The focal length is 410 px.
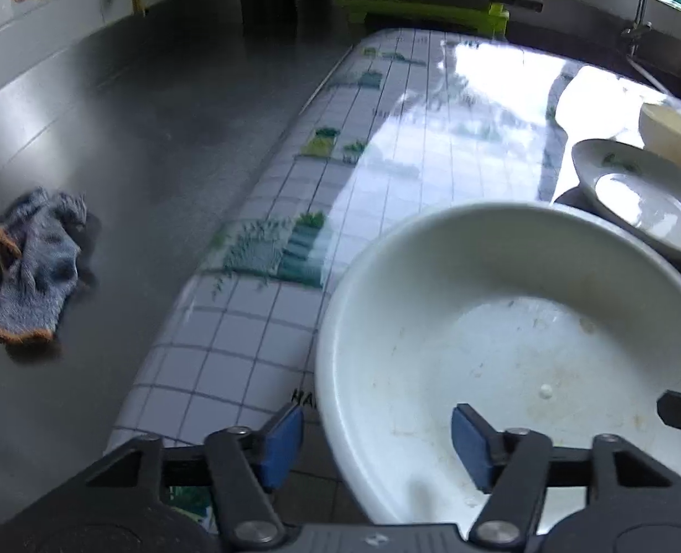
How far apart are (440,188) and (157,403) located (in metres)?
0.24

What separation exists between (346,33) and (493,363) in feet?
2.58

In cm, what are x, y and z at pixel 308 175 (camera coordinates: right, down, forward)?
(-2.4, -7.5, 29.9)

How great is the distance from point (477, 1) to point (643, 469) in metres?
0.93

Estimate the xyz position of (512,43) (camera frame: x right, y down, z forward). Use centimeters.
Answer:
(36.2, -52.6, 74.4)

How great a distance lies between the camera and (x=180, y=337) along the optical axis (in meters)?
0.20

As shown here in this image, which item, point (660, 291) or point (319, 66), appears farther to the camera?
point (319, 66)

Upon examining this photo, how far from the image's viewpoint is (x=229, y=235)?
257 mm

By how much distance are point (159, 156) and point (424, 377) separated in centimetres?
38.7

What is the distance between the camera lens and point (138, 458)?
84 millimetres

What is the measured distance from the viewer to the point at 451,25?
0.78 m

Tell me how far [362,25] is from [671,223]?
780 mm

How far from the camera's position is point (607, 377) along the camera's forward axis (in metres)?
0.18

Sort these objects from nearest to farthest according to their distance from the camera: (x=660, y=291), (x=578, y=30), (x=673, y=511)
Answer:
(x=673, y=511), (x=660, y=291), (x=578, y=30)

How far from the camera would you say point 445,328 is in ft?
0.65

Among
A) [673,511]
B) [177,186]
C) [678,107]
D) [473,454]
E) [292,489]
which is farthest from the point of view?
[678,107]

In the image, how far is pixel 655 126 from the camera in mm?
330

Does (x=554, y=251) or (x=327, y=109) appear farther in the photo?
(x=327, y=109)

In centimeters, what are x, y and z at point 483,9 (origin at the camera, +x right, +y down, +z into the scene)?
(29.1, -59.1, 71.8)

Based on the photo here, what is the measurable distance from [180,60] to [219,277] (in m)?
0.70

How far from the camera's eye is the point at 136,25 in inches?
28.81

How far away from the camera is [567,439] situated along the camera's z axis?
0.515ft

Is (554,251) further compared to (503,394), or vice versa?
(554,251)
